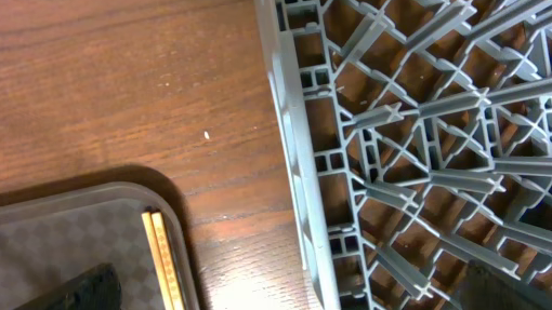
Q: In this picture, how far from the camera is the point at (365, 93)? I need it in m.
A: 0.286m
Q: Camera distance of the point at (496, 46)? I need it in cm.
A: 27.5cm
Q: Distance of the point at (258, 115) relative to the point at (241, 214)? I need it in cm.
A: 8.4cm
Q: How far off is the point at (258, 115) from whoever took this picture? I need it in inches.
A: 11.5in
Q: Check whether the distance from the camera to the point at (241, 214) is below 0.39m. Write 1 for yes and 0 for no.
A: 1
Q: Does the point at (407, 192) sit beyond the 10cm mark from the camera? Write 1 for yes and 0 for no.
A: 1
